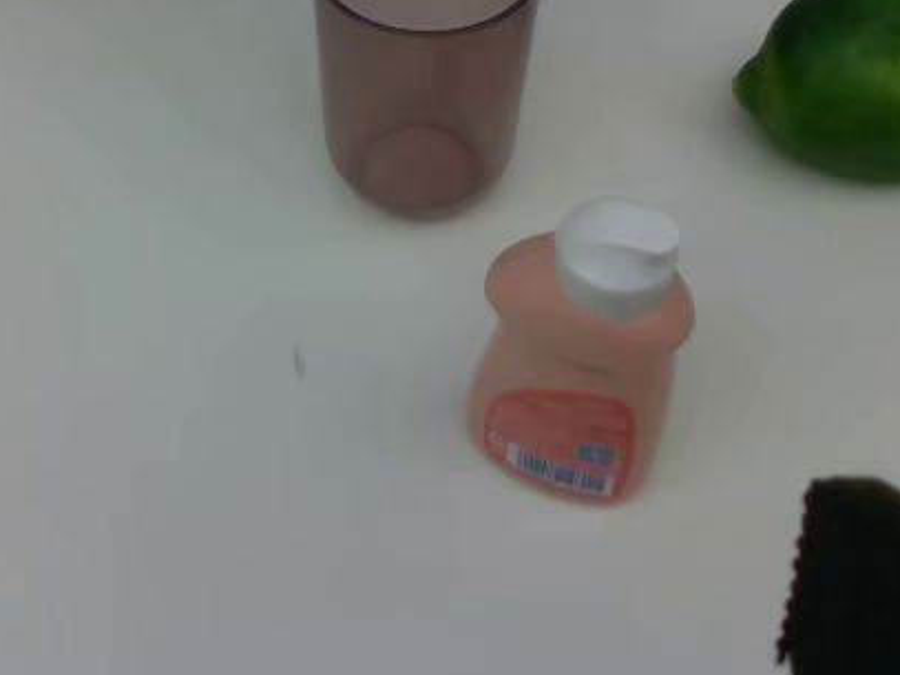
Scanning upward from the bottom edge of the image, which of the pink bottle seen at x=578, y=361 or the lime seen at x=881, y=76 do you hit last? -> The lime
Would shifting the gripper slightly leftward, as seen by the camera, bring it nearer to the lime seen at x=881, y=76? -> No
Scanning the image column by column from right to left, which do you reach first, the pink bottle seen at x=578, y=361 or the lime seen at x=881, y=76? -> The lime
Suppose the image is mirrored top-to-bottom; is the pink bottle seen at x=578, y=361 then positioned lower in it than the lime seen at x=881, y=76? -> No
